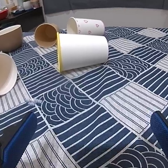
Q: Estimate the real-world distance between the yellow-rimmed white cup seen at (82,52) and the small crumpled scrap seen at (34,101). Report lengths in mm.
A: 114 mm
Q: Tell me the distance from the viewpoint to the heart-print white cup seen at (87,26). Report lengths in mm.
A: 341 mm
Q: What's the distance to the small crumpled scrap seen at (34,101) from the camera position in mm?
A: 213 mm
